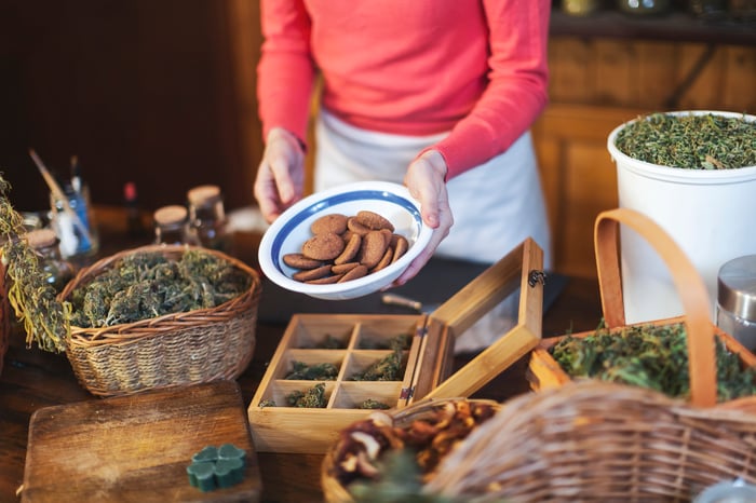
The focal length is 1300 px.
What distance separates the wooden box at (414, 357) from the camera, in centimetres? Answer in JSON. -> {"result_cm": 150.5}
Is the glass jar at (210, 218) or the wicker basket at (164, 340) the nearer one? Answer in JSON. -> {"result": "wicker basket"}
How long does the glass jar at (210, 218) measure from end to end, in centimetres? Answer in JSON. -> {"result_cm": 10.3}
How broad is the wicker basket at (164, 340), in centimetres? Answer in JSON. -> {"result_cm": 22.1}
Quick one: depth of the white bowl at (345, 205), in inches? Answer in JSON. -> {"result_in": 63.6}
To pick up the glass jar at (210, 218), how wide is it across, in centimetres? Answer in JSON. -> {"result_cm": 5.3}
